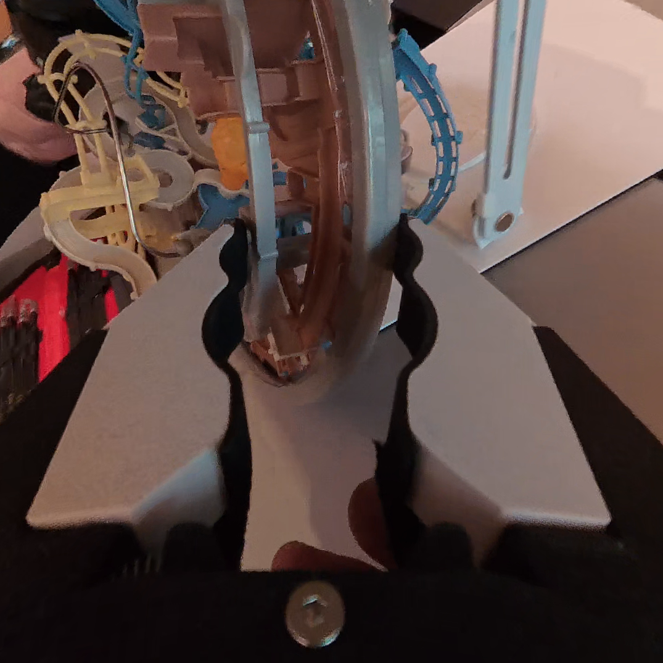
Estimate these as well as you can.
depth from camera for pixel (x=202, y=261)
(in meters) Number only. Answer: 0.109
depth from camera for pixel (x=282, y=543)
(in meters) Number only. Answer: 0.230
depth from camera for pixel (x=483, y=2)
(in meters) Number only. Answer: 0.305
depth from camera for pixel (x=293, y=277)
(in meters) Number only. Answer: 0.151
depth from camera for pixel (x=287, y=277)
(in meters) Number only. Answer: 0.151
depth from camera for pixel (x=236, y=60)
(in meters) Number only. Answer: 0.115
